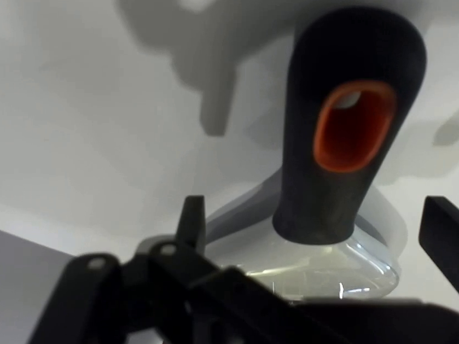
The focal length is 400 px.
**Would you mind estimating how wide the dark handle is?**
about 4 centimeters

